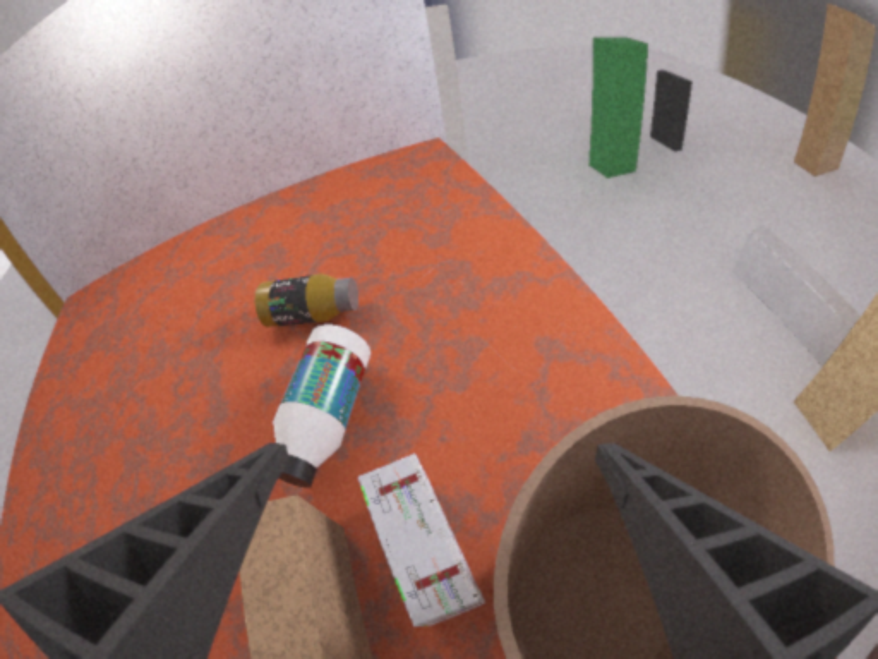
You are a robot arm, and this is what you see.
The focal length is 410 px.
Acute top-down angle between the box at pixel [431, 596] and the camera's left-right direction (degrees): 67
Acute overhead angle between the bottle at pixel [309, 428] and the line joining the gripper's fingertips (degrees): 80
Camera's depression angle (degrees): 49
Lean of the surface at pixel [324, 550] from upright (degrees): 0
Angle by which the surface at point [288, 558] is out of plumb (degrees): 90
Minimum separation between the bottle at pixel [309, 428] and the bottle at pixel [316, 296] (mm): 35
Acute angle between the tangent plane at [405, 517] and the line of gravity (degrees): 90
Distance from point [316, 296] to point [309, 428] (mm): 132
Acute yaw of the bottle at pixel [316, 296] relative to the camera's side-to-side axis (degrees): 0
